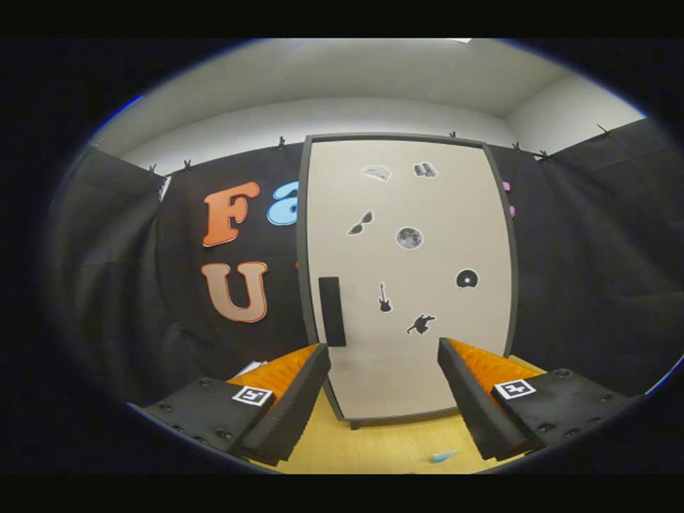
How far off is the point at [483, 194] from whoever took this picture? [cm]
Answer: That's 39.5 cm.
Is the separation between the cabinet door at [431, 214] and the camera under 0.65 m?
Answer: yes
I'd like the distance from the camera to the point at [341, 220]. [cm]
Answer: Estimated at 40.1 cm.
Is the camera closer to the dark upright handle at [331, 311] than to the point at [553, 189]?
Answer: yes
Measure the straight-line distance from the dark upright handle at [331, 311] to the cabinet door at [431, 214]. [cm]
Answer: Roughly 26.3 cm.
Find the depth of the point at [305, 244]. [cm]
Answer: I'd estimate 39.7 cm.
